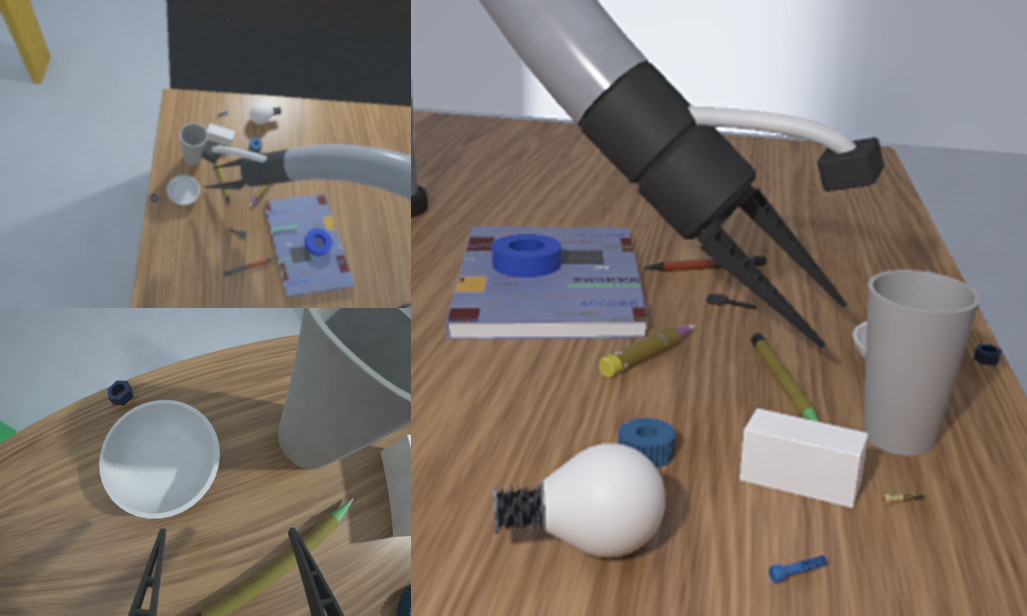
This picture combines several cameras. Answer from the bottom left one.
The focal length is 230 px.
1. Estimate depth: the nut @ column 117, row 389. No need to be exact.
18 centimetres
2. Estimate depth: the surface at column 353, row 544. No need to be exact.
13 centimetres
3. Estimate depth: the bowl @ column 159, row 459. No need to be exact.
16 centimetres
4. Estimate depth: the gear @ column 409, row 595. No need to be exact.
11 centimetres
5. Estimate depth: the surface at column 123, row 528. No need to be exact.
15 centimetres
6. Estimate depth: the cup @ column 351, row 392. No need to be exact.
6 centimetres
